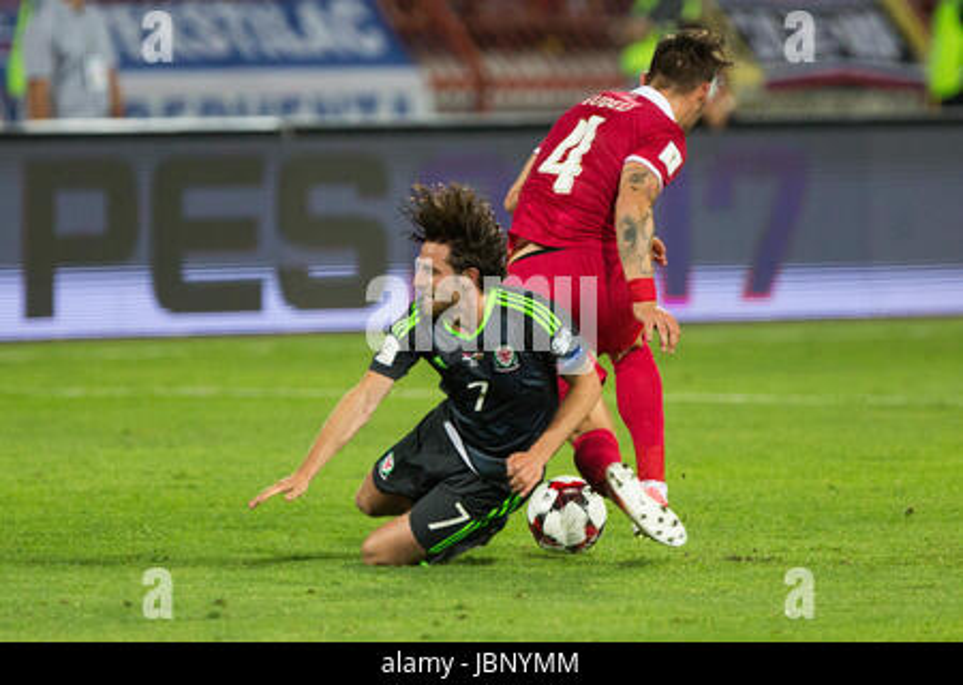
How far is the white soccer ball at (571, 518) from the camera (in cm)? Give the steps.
Edges: (526, 512), (607, 512)
Physical span ≈ 28.5 cm
Span in the image = 607 - 526 = 81 px
Focal length ≈ 4030 px
Distance from the camera = focal length × physical span / span in the image = 4030 × 28.5 / 81 = 1418.0 cm
